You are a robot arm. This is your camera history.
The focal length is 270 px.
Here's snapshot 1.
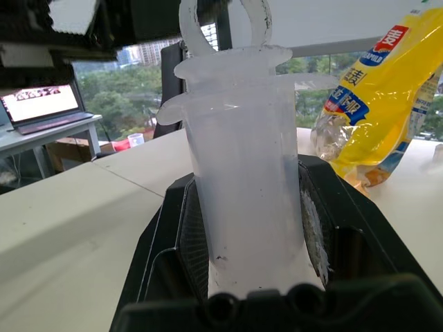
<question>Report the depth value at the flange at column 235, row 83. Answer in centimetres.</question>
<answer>7.6 centimetres</answer>
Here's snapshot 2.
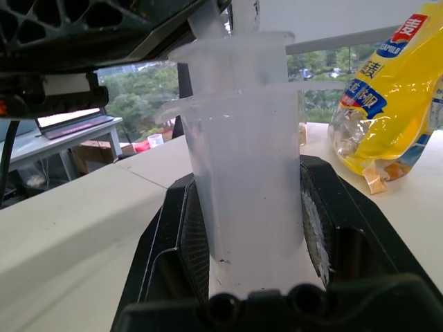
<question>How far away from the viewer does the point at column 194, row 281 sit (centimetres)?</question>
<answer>6.4 centimetres</answer>
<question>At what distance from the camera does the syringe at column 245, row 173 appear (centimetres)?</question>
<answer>7.6 centimetres</answer>
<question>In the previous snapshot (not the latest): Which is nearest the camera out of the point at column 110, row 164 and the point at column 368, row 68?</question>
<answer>the point at column 368, row 68</answer>
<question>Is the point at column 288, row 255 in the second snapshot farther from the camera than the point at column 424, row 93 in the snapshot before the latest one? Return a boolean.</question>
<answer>false</answer>
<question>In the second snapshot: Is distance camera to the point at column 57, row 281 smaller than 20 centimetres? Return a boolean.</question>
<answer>false</answer>
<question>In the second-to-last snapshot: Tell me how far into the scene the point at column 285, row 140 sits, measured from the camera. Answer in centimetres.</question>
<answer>8.0 centimetres</answer>
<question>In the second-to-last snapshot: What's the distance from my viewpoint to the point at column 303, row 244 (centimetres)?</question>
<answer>8.6 centimetres</answer>
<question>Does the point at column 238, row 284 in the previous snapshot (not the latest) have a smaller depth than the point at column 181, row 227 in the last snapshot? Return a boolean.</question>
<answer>false</answer>
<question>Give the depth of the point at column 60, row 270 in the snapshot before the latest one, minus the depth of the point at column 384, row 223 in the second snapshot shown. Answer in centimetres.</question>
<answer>18.9 centimetres</answer>
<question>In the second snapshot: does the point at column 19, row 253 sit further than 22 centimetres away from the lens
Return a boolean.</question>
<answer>true</answer>
